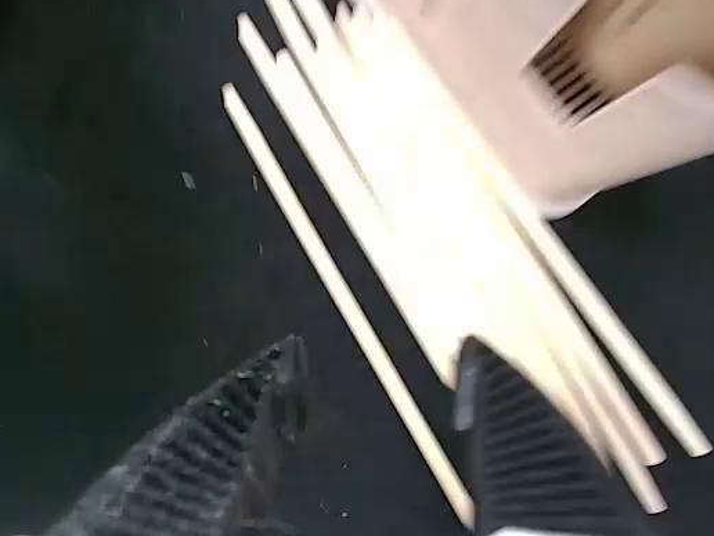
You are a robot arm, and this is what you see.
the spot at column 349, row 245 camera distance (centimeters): 23
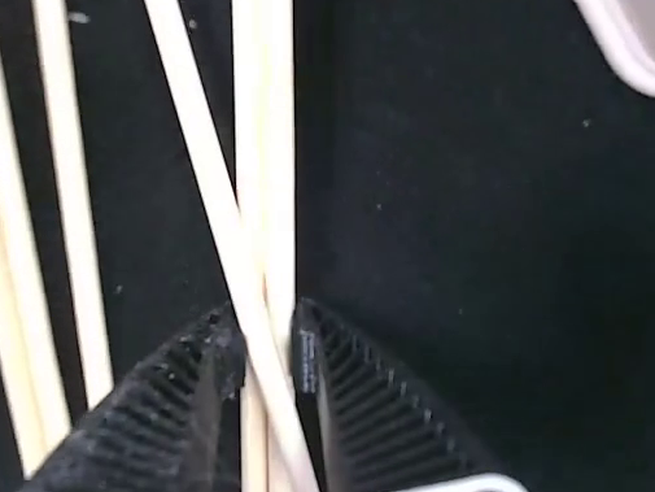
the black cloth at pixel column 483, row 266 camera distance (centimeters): 14
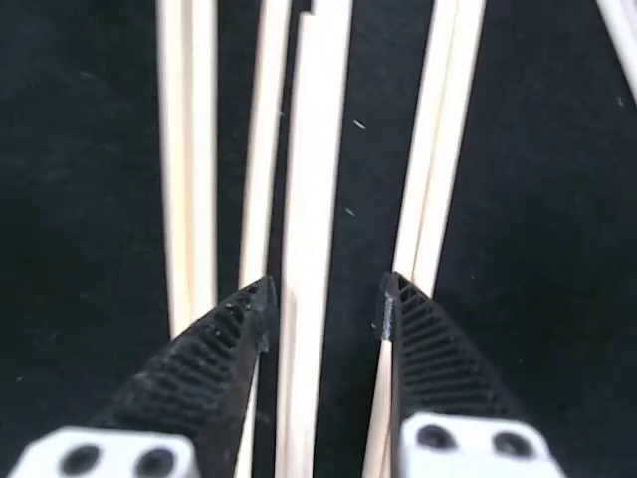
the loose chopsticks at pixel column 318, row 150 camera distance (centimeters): 12
